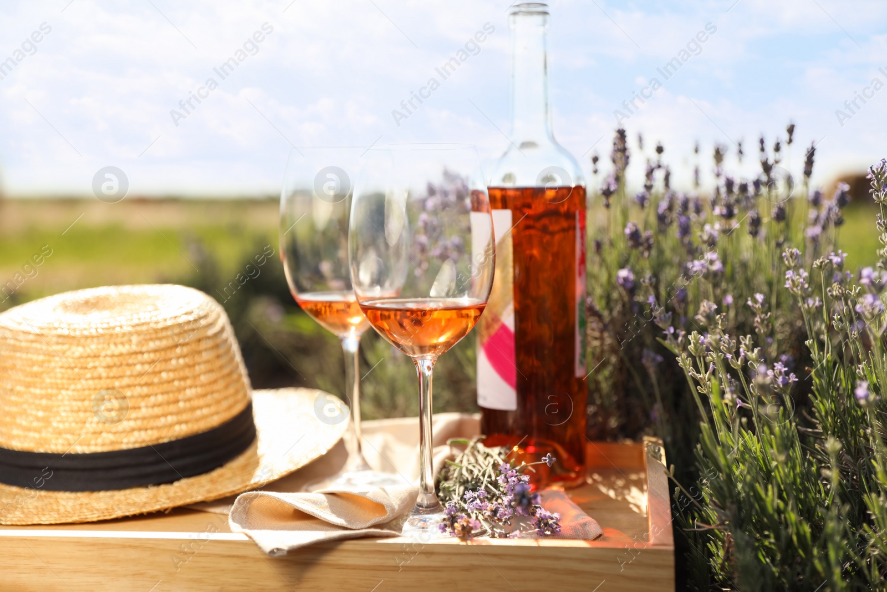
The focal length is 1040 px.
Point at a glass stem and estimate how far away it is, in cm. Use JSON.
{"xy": [426, 440], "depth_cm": 59.5}
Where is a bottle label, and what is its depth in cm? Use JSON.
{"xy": [499, 327], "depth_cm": 66.3}
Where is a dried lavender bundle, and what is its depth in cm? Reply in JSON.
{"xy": [490, 495], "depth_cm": 60.7}
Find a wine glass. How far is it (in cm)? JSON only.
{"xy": [421, 266], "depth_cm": 59.7}
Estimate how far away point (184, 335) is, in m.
0.665
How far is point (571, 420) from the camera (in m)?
0.676
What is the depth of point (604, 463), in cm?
73.4
